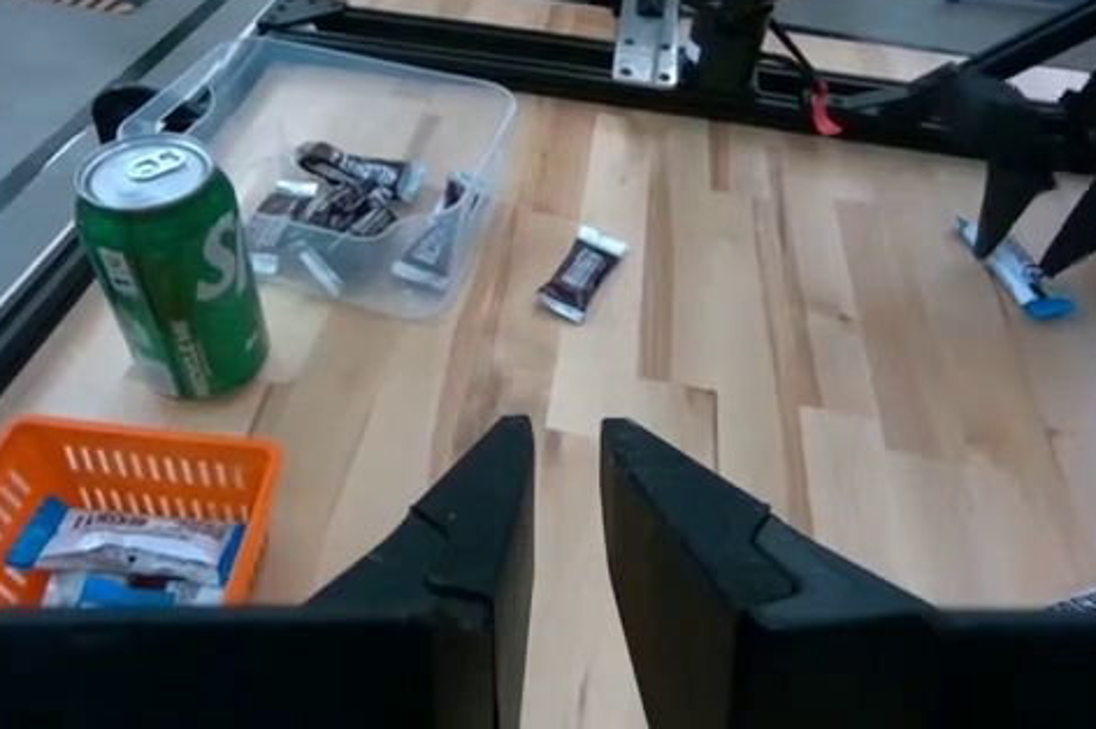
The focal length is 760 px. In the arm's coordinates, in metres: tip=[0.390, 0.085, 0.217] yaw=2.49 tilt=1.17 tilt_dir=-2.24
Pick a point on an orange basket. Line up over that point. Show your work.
Orange basket: at (147, 472)
Spot straight below the gripper: below the picture
Offset right in the picture ≈ -0.147 m
Offset up in the picture ≈ 0.114 m
Picture right, in the arm's axes = (cos(yaw), sin(yaw)) = (cos(2.49), sin(2.49)) = (-0.795, 0.606)
Picture up, in the arm's axes = (-sin(yaw), cos(yaw)) = (-0.606, -0.795)
Move = offset right * picture right + offset up * picture up = -0.147 * (-0.795, 0.606) + 0.114 * (-0.606, -0.795) = (0.048, -0.180) m
Target = tip + move = (0.390, 0.085) + (0.048, -0.180) = (0.438, -0.095) m
Length of the move = sqrt(0.048^2 + (-0.180)^2) = 0.186 m
Lined up before the move (within 0.02 m)? 0.186 >= 0.02, so no
